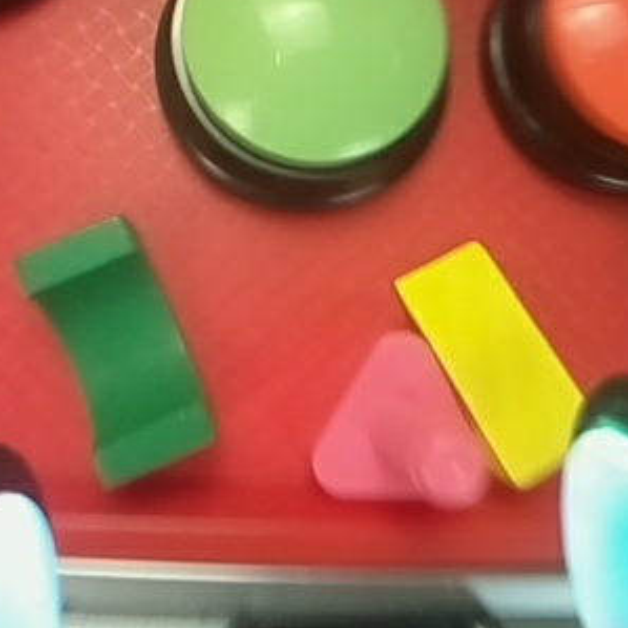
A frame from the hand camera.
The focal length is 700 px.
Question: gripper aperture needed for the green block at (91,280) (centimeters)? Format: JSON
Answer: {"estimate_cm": 2.8}

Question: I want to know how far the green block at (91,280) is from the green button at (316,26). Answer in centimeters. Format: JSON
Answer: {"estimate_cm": 8.5}

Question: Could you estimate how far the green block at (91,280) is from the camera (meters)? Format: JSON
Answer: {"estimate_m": 0.169}

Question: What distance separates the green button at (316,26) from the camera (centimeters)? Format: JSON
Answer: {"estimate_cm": 17.8}

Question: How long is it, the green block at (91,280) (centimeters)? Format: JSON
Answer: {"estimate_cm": 5.9}

